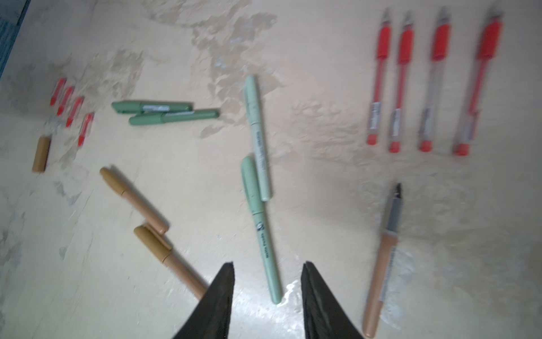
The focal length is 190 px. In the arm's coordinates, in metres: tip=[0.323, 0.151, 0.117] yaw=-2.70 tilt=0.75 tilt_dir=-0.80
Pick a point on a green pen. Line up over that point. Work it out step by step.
Green pen: pixel (247, 165)
Going straight down, the gripper lands at: (296, 245)
Offset right in the picture ≈ -0.047 m
Offset up in the picture ≈ 0.076 m
Picture right, in the arm's axes = (cos(yaw), sin(yaw)) = (cos(-2.70), sin(-2.70)) = (-0.904, -0.427)
Picture up, in the arm's axes = (-sin(yaw), cos(yaw)) = (0.427, -0.904)
Move = offset right × picture right + offset up × picture up = -0.047 × (-0.904, -0.427) + 0.076 × (0.427, -0.904) = (0.075, -0.049) m
New position = tip + move = (0.323, 0.151) + (0.075, -0.049) = (0.398, 0.102) m
Length of the move = √(0.075² + (-0.049)²) = 0.090 m
Already lined up (within 0.02 m)? 0.090 ≥ 0.02, so no
